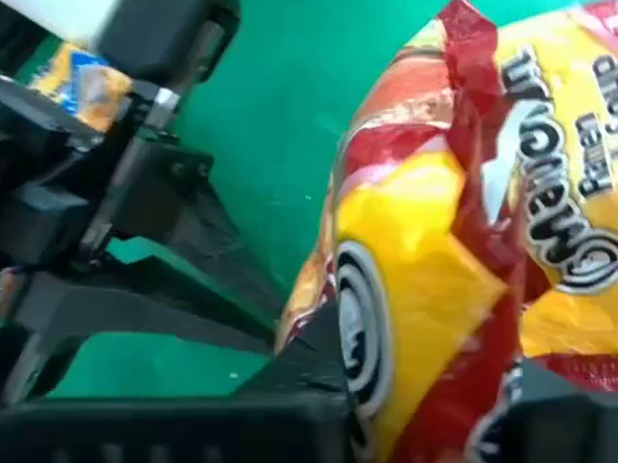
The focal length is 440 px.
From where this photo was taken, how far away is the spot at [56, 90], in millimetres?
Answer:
288
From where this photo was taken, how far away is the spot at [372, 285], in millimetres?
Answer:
67
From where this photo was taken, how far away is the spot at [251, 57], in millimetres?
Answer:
271
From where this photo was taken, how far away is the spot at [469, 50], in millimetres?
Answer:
98
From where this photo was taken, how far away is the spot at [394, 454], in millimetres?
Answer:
65
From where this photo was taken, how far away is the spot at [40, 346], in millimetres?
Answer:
157
